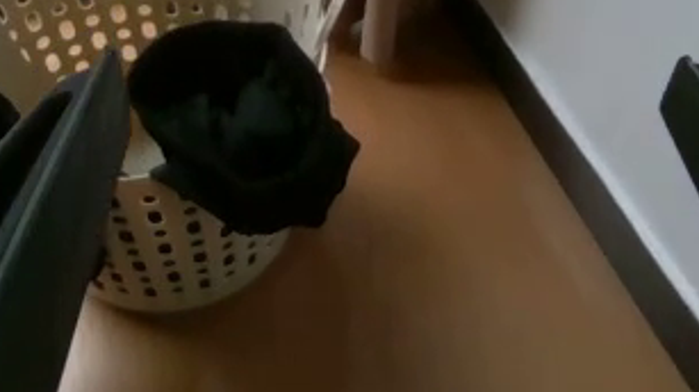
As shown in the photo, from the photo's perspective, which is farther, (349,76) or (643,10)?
(349,76)

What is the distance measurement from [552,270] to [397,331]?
23.3 centimetres

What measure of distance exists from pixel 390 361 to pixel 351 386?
0.057 metres

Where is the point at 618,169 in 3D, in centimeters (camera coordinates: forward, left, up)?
(98.7, -35.8, 3.6)

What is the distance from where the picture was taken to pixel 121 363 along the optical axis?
85.5cm

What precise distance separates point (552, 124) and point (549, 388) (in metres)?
0.388

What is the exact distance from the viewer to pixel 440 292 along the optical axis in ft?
3.128

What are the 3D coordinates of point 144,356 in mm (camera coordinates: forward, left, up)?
(861, 234, -182)

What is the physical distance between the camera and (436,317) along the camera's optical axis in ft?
3.049

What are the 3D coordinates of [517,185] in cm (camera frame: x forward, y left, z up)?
(108.0, -24.5, 1.6)

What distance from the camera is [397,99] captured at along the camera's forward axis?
1160 mm

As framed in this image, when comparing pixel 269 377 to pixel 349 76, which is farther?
pixel 349 76

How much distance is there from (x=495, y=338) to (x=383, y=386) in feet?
0.503

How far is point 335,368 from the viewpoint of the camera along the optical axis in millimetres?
874

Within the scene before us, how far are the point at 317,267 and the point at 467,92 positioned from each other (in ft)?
1.358

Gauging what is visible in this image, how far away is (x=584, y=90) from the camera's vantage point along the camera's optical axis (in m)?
1.001

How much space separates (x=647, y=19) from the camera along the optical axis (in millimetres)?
841

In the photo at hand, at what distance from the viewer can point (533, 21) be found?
3.471 feet

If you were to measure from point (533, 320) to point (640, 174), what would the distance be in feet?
0.757

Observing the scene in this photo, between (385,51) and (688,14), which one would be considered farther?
(385,51)

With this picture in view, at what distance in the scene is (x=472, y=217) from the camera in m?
1.035
